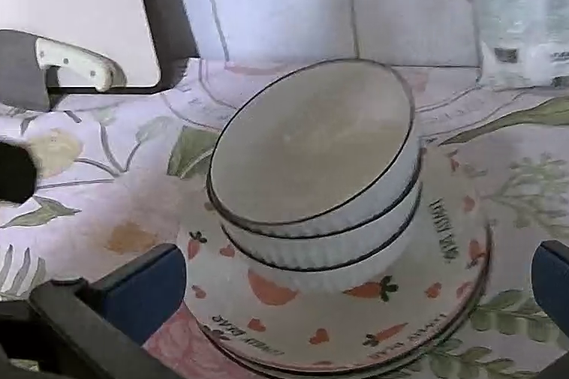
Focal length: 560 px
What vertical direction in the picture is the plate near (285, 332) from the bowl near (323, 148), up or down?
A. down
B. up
A
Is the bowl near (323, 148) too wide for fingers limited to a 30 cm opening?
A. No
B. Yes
A
